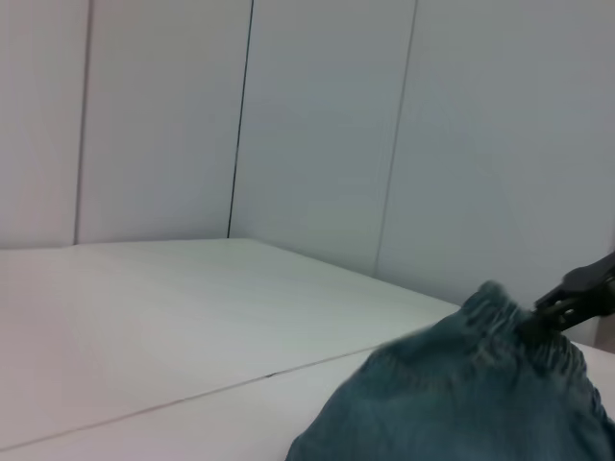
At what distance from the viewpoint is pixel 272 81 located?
1.209m

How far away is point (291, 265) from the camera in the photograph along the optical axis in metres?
1.101

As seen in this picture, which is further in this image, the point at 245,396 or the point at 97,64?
the point at 97,64

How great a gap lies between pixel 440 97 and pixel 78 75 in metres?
0.601

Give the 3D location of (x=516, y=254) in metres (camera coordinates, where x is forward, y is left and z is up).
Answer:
(0.950, -0.347, -0.034)

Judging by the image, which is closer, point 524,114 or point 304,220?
point 524,114

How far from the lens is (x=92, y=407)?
46.9 cm

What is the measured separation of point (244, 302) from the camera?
32.28 inches

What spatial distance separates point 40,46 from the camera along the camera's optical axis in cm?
89.3

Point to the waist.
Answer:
(495, 313)

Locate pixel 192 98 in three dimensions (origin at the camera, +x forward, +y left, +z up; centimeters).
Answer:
(113.5, 20.9, 26.2)

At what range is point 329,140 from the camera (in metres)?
1.156

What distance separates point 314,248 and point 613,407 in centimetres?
67.3

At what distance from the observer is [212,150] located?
1206 mm

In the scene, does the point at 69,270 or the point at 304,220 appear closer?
the point at 69,270

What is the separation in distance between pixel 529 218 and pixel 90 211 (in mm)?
738

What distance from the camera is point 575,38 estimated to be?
0.880 m

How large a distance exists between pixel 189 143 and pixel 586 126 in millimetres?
702
